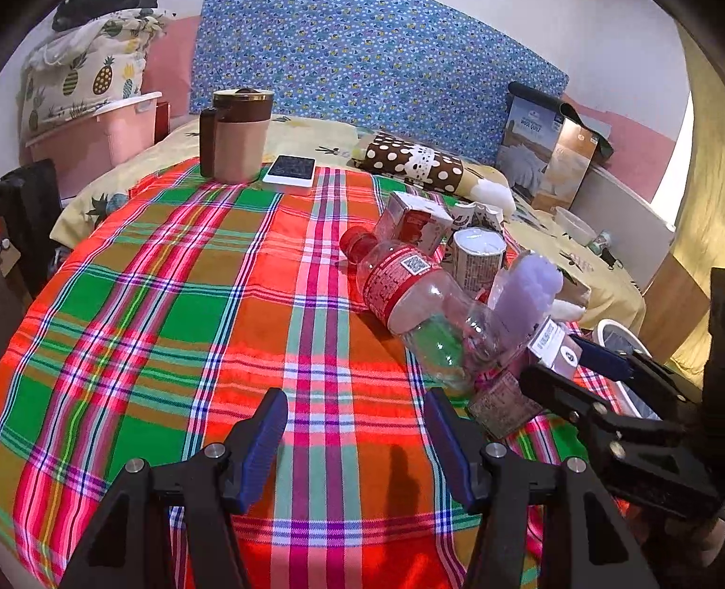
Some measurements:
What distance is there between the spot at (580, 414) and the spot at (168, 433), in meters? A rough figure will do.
0.21 m
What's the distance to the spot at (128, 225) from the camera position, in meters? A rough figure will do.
0.23 m
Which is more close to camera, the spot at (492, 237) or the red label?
the red label
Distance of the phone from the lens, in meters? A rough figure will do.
0.40 m
